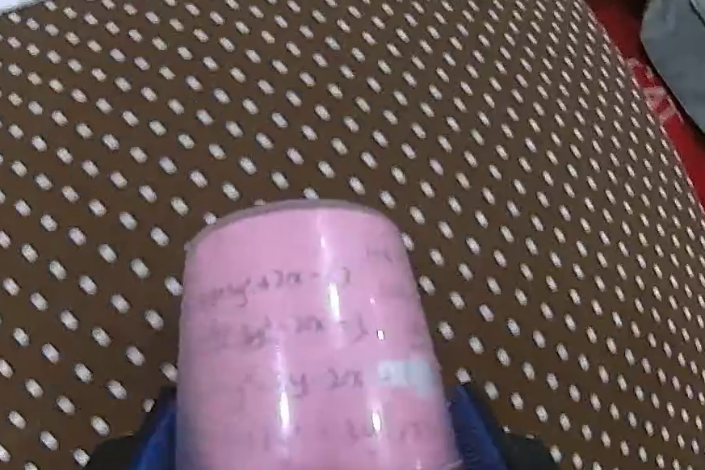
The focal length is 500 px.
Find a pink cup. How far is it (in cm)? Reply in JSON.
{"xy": [315, 428], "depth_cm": 8.5}
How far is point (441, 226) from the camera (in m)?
0.174
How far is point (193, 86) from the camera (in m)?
0.171
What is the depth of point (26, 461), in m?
0.120
